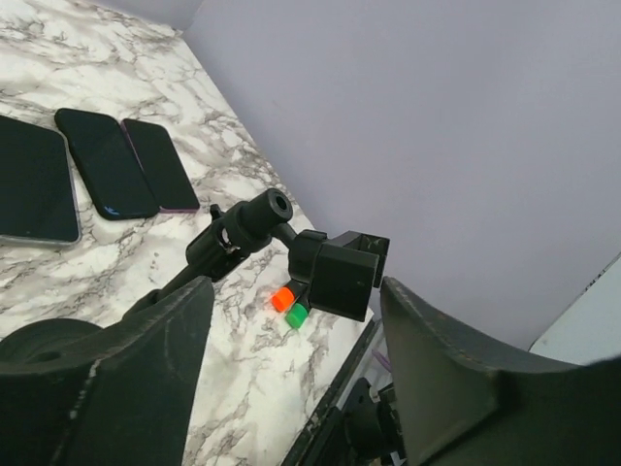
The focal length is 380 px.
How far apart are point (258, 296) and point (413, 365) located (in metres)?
0.451

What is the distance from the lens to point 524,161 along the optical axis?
62.3 cm

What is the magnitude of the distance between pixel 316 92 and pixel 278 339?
47.3cm

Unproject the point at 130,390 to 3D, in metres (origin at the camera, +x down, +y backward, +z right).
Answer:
(0.032, -0.079, -0.039)

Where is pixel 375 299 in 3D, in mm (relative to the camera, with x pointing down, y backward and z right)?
(128, -790, 129)

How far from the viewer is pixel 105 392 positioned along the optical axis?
0.229ft

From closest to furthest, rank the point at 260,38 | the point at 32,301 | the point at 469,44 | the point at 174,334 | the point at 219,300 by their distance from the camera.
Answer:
the point at 174,334 → the point at 32,301 → the point at 219,300 → the point at 469,44 → the point at 260,38

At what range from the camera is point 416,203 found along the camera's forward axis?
2.327ft

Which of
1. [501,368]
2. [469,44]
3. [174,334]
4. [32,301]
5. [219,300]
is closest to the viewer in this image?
[501,368]

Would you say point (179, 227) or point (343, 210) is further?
point (343, 210)

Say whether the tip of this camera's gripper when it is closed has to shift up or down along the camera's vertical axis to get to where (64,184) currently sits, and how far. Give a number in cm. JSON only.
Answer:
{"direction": "up", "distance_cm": 7.3}

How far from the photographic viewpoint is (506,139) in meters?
0.626

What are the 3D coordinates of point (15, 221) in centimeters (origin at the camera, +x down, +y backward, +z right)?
(-1.4, -33.2, -26.4)

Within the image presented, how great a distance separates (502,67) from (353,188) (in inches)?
12.61

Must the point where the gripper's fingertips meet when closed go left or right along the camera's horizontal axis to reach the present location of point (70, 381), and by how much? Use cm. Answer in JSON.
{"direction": "left", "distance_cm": 3.2}

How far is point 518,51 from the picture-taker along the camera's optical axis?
0.590 metres

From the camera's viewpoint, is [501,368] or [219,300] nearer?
[501,368]

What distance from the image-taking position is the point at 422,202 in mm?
704

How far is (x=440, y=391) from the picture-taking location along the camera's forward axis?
0.261 ft

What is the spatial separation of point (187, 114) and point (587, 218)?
2.238ft

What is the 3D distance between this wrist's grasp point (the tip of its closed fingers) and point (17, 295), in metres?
0.292

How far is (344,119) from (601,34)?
15.96 inches

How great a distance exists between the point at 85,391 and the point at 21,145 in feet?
1.375

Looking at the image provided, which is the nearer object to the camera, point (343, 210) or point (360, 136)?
point (360, 136)

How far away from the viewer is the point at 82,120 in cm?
45.0

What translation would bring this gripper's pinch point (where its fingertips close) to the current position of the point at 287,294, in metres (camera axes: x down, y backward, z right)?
(0.065, -0.411, -0.032)

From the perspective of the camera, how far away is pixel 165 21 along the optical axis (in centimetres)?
75.5
